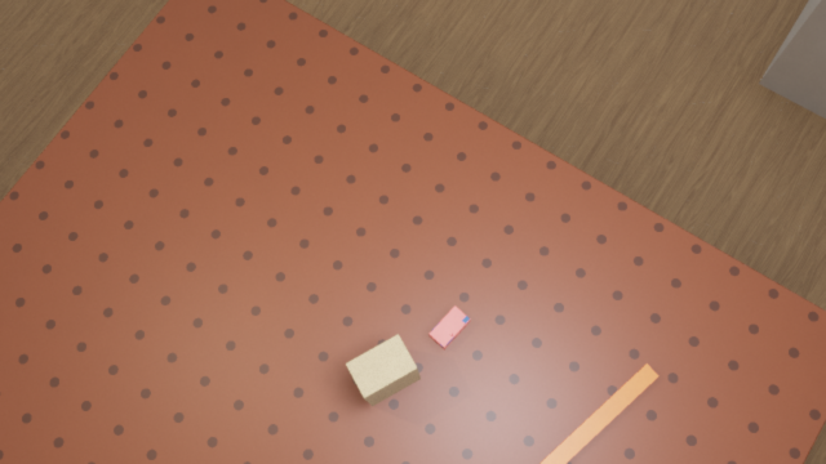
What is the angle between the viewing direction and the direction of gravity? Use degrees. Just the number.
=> 17
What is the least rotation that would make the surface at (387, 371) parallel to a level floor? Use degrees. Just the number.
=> 0
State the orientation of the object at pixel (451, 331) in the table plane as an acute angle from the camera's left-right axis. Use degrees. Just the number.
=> 47
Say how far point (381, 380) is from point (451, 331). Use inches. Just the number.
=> 5
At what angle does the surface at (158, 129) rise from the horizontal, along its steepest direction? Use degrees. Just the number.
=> 0
